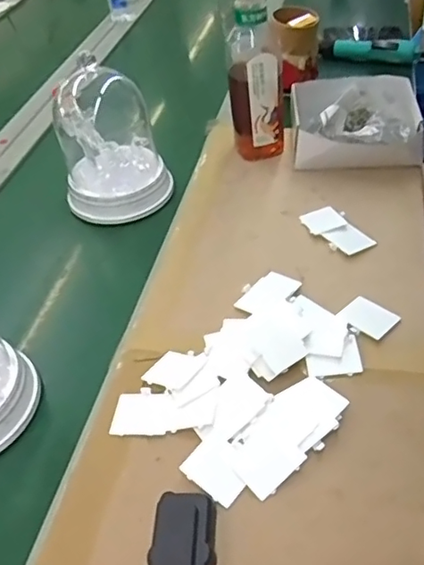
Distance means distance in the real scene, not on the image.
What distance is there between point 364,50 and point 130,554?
39.53 inches

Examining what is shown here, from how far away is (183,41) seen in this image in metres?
1.753

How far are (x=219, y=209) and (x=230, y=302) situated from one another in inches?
7.04

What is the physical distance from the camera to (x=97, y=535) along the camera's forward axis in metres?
0.469

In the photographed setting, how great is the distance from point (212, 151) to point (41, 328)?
0.384 m

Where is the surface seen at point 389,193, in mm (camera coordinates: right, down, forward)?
(251, -125, 774)

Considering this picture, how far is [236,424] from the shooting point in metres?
0.516

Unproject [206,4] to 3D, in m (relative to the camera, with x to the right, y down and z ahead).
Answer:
(-0.013, -0.815, 1.672)

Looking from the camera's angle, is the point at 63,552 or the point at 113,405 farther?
the point at 113,405

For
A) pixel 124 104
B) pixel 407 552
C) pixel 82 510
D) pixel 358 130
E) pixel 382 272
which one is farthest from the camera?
pixel 358 130

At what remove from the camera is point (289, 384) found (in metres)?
0.552

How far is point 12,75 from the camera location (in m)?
2.230

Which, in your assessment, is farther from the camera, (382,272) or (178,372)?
(382,272)

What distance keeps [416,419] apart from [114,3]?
125.2 cm

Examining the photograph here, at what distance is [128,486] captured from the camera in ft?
1.637

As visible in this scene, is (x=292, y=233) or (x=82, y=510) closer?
(x=82, y=510)

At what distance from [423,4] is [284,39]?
0.902 m

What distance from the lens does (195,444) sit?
1.693ft

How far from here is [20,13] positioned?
218.3cm

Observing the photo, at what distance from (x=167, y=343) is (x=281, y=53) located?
2.039 ft

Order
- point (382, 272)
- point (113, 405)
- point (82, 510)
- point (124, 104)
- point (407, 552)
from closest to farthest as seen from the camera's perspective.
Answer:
point (407, 552), point (82, 510), point (113, 405), point (382, 272), point (124, 104)

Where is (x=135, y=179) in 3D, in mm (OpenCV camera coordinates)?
(-107, -143, 794)

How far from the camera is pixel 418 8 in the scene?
1.642 meters
